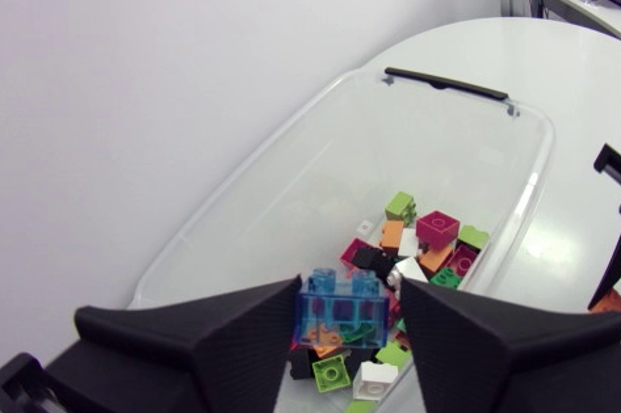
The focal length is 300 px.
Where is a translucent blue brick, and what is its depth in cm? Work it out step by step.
Location: (339, 307)
Endpoints: (300, 306), (389, 312)
Span in pixels = √((389 − 300)² + (312 − 306)²) = 89 px
True span ≈ 3.0 cm
Distance = focal length × true span ÷ span in pixels = 300 × 3.0 ÷ 89 = 10.1 cm
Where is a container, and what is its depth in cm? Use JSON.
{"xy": [272, 189], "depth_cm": 23.7}
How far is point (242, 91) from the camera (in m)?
0.46
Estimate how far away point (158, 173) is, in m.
0.40
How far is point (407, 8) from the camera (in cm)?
65.7
